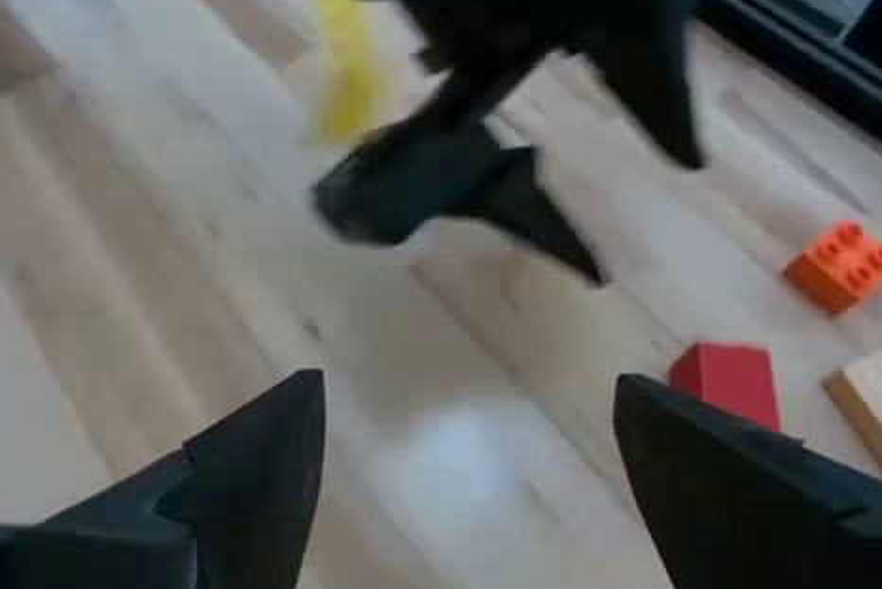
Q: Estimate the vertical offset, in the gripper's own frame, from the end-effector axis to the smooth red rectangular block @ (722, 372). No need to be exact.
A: 6 centimetres down
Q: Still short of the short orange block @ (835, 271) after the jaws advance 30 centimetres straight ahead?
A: No
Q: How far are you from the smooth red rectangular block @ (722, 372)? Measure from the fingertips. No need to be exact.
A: 17 centimetres
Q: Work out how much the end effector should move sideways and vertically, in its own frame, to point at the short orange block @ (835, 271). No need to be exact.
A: 17 centimetres to the right and 3 centimetres down
